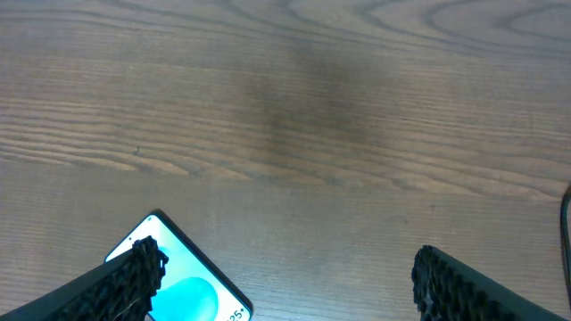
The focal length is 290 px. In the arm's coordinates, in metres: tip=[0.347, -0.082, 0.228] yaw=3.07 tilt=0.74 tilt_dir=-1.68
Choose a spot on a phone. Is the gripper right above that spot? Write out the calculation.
Phone: pixel (199, 297)
Going straight down, the gripper lands at: (278, 249)
Error right in the image ≈ -0.081 m
Error up in the image ≈ -0.049 m
Image right, in the arm's axes = (cos(yaw), sin(yaw)) = (cos(3.07), sin(3.07)) = (-0.997, 0.072)
Image up, in the arm's axes = (-sin(yaw), cos(yaw)) = (-0.072, -0.997)
Move = error right · image right + error up · image up = -0.081 · (-0.997, 0.072) + (-0.049) · (-0.072, -0.997) = (0.084, 0.043) m
Target = tip + move = (0.347, -0.082) + (0.084, 0.043) = (0.431, -0.039) m
Length of the move = √(0.084² + 0.043²) = 0.094 m
Lined up (within 0.02 m)? 0.094 ≥ 0.02, so no
